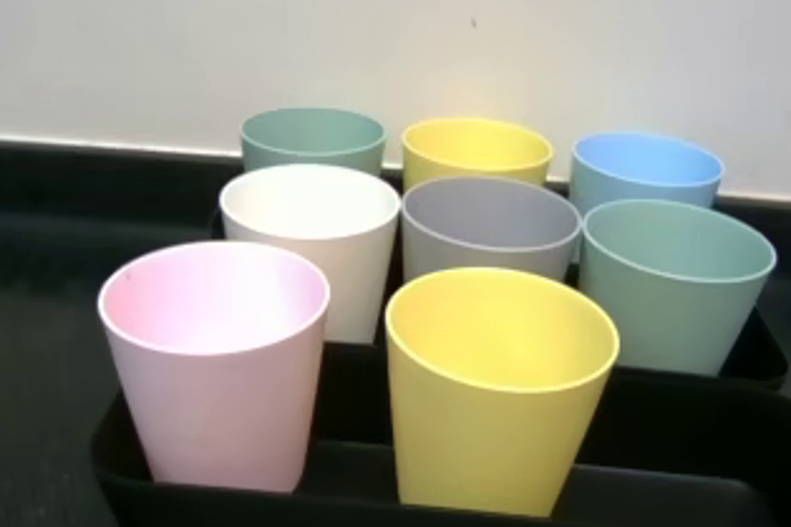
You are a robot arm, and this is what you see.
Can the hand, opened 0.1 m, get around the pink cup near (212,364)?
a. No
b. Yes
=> b
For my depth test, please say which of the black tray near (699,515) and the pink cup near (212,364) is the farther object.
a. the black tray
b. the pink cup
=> a
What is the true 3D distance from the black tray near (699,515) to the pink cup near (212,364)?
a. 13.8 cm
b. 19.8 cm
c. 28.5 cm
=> b
